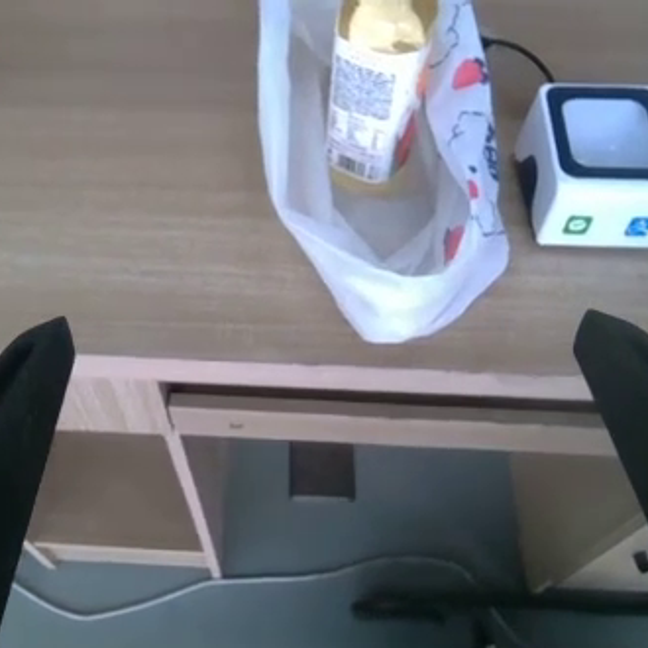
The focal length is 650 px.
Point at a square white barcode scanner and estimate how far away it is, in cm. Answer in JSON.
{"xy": [603, 183], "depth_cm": 46.6}
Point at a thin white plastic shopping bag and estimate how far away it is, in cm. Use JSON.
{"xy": [407, 252], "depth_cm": 50.1}
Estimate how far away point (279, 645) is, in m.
1.042
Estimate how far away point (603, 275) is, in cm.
49.4
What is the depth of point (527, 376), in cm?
44.7
